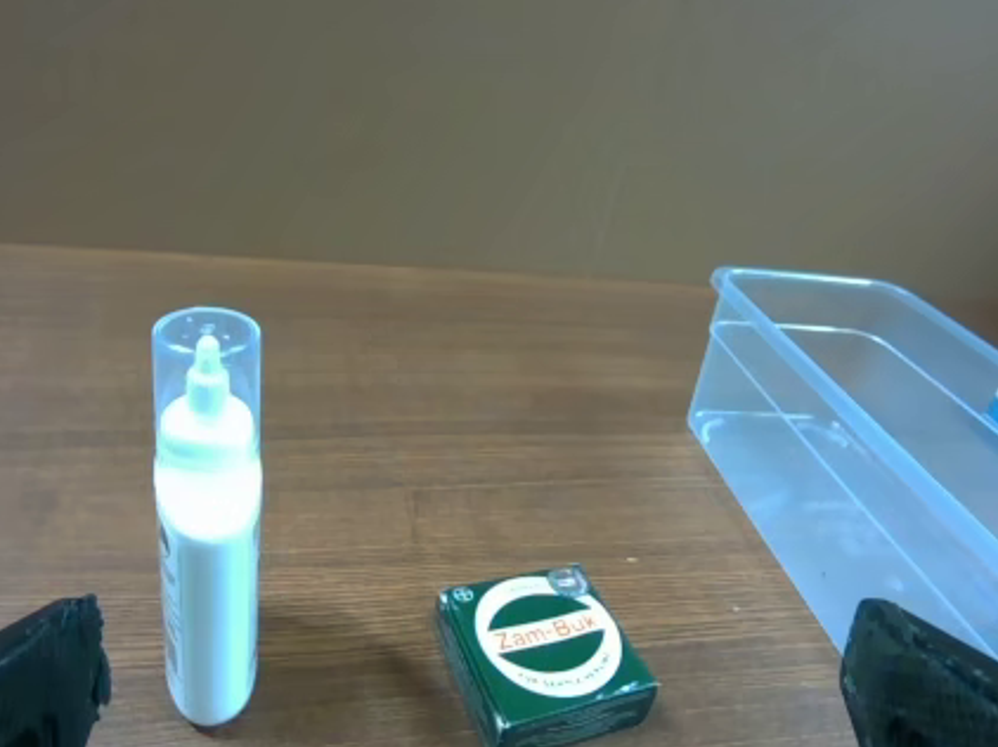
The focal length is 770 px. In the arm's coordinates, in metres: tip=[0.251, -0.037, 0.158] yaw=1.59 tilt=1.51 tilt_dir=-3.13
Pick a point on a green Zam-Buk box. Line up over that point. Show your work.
Green Zam-Buk box: pixel (549, 670)
Where the gripper would land: below the image
Gap right in the image ≈ 0.049 m
Gap up in the image ≈ 0.118 m
Image right, in the arm's axes = (cos(yaw), sin(yaw)) = (cos(1.59), sin(1.59)) = (-0.019, 1.000)
Image up, in the arm's axes = (-sin(yaw), cos(yaw)) = (-1.000, -0.019)
Move = gap right * image right + gap up * image up = 0.049 * (-0.019, 1.000) + 0.118 * (-1.000, -0.019) = (-0.119, 0.047) m
Target = tip + move = (0.251, -0.037) + (-0.119, 0.047) = (0.132, 0.010) m
Length of the move = sqrt((-0.119)^2 + 0.047^2) = 0.128 m
Lined up before moving (within 0.02 m)? 0.128 >= 0.02, so no
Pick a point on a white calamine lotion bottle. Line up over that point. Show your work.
White calamine lotion bottle: pixel (206, 339)
Where the gripper would land: below the image
Gap right in the image ≈ -0.071 m
Gap up in the image ≈ 0.121 m
Image right, in the arm's axes = (cos(yaw), sin(yaw)) = (cos(1.59), sin(1.59)) = (-0.019, 1.000)
Image up, in the arm's axes = (-sin(yaw), cos(yaw)) = (-1.000, -0.019)
Move = gap right * image right + gap up * image up = -0.071 * (-0.019, 1.000) + 0.121 * (-1.000, -0.019) = (-0.120, -0.073) m
Target = tip + move = (0.251, -0.037) + (-0.120, -0.073) = (0.131, -0.110) m
Length of the move = sqrt((-0.120)^2 + (-0.073)^2) = 0.140 m
Lined up before moving (within 0.02 m)? 0.140 >= 0.02, so no
